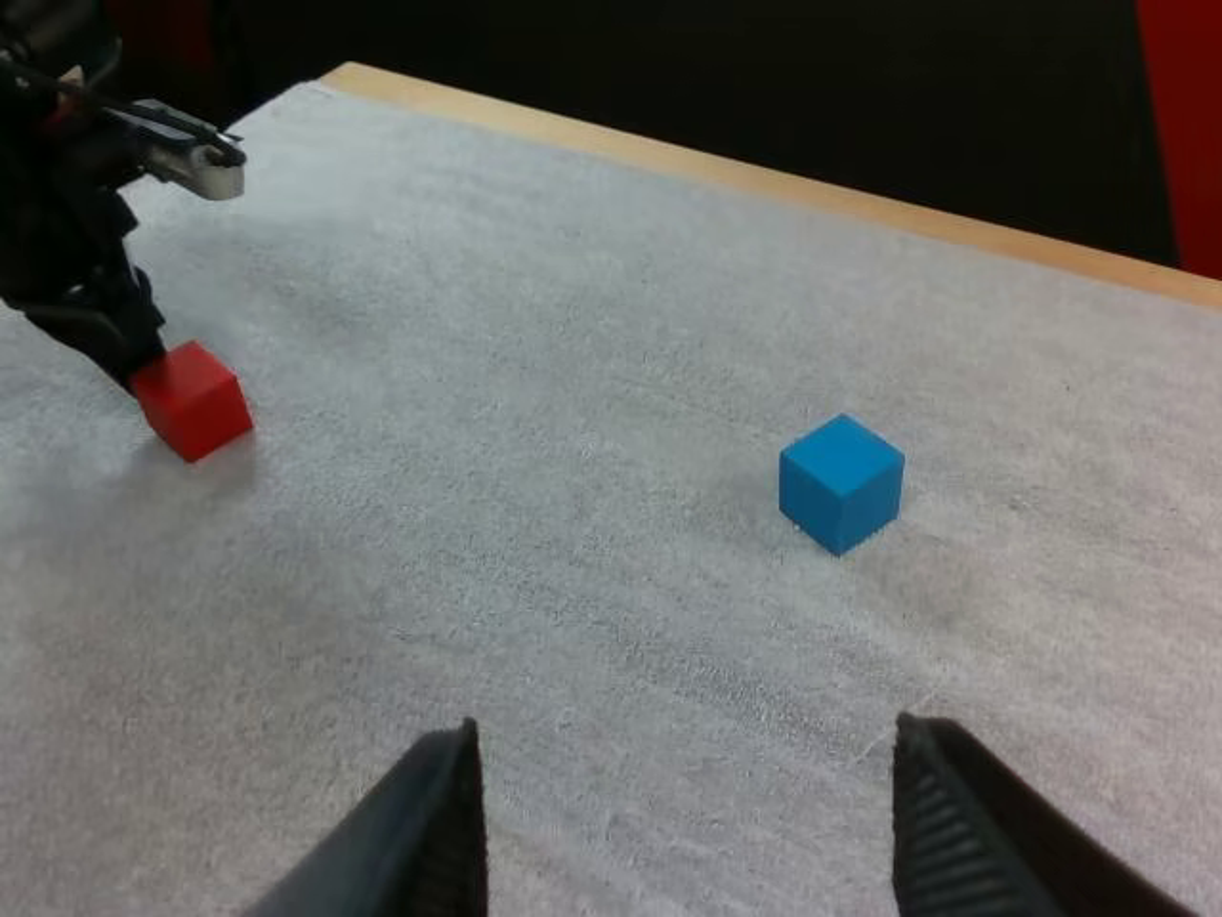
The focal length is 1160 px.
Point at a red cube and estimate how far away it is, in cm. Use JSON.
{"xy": [188, 392], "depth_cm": 59.2}
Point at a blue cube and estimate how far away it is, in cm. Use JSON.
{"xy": [842, 472], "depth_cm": 51.9}
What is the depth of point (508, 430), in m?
0.611
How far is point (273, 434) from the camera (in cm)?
62.1
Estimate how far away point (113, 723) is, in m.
0.494
